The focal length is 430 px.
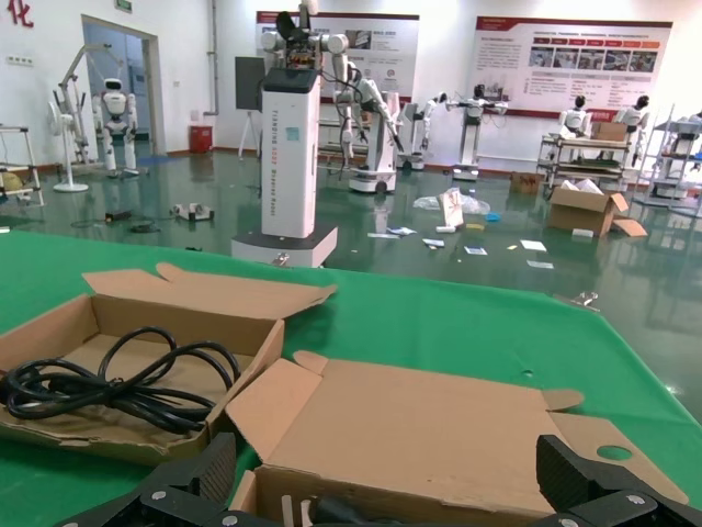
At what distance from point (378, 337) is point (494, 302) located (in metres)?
0.233

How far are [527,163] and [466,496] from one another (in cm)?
697.9

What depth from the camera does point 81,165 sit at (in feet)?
18.391

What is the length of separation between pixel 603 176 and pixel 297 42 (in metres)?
4.884

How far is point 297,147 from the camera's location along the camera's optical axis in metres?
2.505

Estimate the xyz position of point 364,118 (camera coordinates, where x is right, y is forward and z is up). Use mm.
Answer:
(143, 5418, 1868)

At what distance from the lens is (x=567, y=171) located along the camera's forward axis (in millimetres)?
5857

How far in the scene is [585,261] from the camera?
3551mm

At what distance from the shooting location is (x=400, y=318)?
626 millimetres

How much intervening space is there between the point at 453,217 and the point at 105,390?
4.231 m

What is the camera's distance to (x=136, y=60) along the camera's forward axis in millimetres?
6176

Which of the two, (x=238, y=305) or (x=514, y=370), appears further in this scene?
(x=238, y=305)

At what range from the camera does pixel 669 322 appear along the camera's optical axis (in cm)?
256.7

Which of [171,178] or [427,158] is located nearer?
[171,178]

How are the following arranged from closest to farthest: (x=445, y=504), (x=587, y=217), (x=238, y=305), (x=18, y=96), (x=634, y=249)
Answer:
(x=445, y=504)
(x=238, y=305)
(x=634, y=249)
(x=587, y=217)
(x=18, y=96)

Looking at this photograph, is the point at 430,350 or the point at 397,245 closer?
the point at 430,350

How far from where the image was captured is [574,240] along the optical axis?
13.483 feet

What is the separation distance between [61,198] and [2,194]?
54.5 centimetres

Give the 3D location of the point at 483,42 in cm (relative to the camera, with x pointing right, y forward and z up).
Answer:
(188.0, 617.5, 324.1)

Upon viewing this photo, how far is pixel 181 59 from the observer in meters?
6.471

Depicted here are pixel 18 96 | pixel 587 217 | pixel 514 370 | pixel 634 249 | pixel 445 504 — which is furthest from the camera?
pixel 18 96

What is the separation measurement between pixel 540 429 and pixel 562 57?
23.179ft

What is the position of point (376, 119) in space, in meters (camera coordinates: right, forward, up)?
(0.289, 5.297, 1.813)
